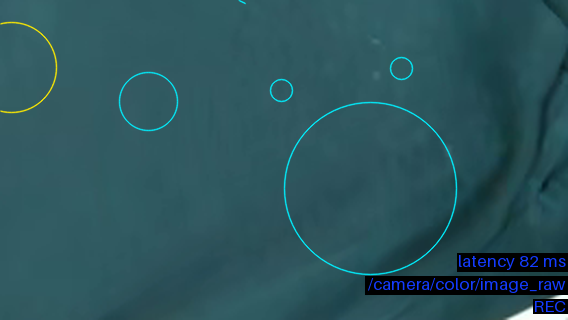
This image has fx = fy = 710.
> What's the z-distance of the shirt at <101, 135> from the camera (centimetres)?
Approximately 33.0 cm.
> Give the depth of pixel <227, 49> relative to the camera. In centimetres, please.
It's roughly 29.9 cm from the lens.
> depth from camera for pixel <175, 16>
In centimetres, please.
30.3 cm or so.
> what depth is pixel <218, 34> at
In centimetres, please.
29.8 cm from the camera.
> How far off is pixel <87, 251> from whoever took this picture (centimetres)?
Its depth is about 35.1 cm.
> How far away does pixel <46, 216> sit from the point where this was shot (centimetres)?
Somewhere near 35.4 cm.
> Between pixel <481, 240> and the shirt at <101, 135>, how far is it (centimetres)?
Roughly 17.6 cm in a straight line.
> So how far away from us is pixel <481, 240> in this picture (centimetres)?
About 28.4 cm from the camera.
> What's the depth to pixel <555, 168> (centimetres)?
Depth: 26.8 cm.
